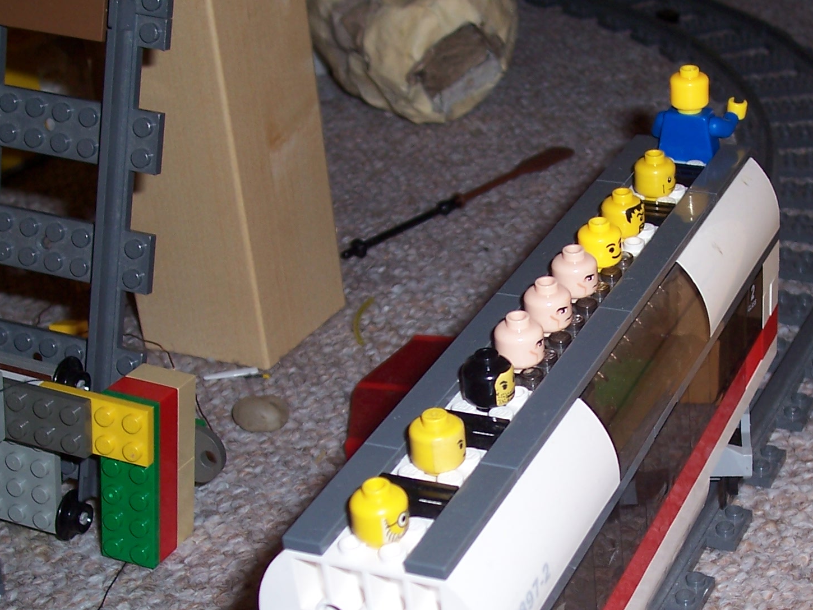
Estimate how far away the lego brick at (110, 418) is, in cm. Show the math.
Opposite edges: (41, 385), (153, 413)
Real size ≈ 3.0 cm
Size in pixels = sqrt((153 - 41)^2 + (413 - 385)^2) = 115 px
Focal length ≈ 1570 px
Distance from the camera = focal length * real size / size in pixels = 1570 * 3.0 / 115 = 41.0 cm
